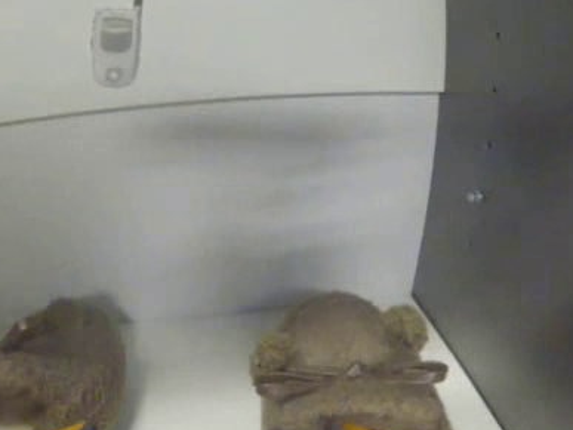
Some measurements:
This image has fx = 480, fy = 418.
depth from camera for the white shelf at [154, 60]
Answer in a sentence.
Relative to the camera, the white shelf at [154, 60] sits at a depth of 0.231 m.

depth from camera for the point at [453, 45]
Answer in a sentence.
Relative to the camera, the point at [453, 45] sits at a depth of 0.242 m.

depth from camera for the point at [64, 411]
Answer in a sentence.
Relative to the camera, the point at [64, 411] sits at a depth of 0.167 m.

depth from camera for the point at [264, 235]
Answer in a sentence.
Relative to the camera, the point at [264, 235] sits at a depth of 0.292 m.

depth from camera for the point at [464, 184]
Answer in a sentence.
Relative to the camera, the point at [464, 184] sits at a depth of 0.255 m.

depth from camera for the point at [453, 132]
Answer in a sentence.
Relative to the camera, the point at [453, 132] sits at a depth of 0.259 m.

